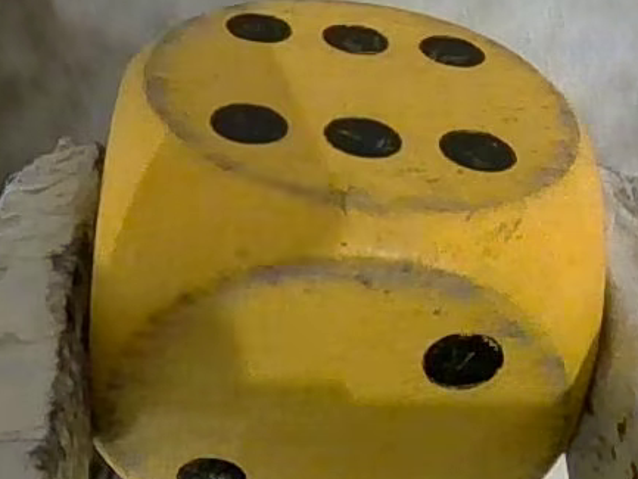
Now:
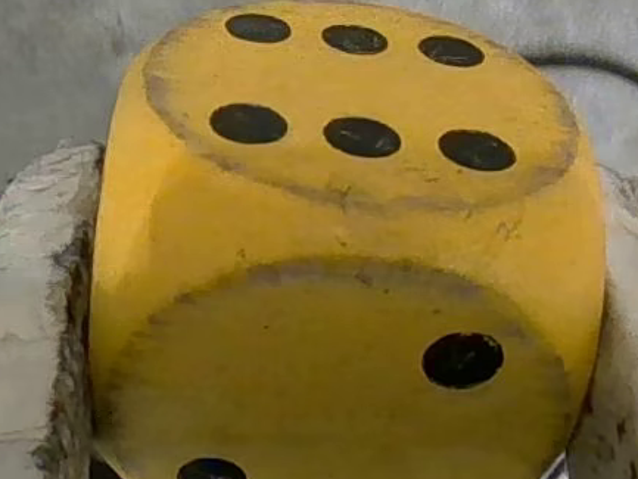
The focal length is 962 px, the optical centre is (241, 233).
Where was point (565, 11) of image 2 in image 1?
[612, 112]
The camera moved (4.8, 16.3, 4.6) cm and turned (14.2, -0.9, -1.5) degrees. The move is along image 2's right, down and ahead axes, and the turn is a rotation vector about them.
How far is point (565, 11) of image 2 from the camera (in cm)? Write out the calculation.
Same point in image 1: (612, 112)
Lens distortion: small
Without the rotation = (612, 112) rotated by (-14.2, 0.9, 1.5) degrees = (630, 362)
Disparity in y = 362 - 11 = 351 px
Pixels from centre = 362 - 233 = 129 px
Depth = (focal length * move down - pixels from centre * move ahead) / disparity = (962 * 16.3 - 129 * 4.6) / 351 = (15680.6 - 593.4) / 351 = 15087.2 / 351 = 43.0 cm
